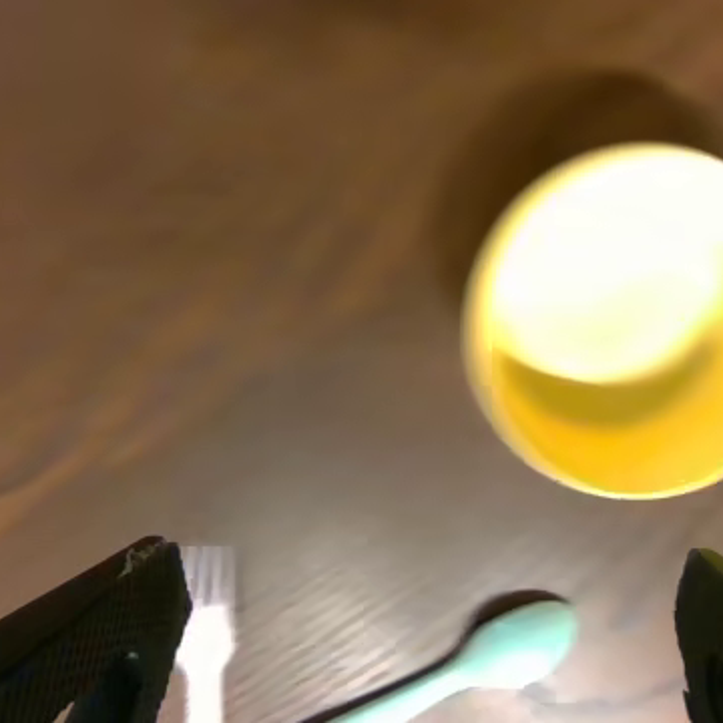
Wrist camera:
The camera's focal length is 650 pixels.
The along-axis distance from the fingertips to the spoon at (476, 653) works out to 0.130 m.
Aiming the tool tip at the spoon at (476, 653) without moving forward requires 0.023 m to the right and 0.160 m down.
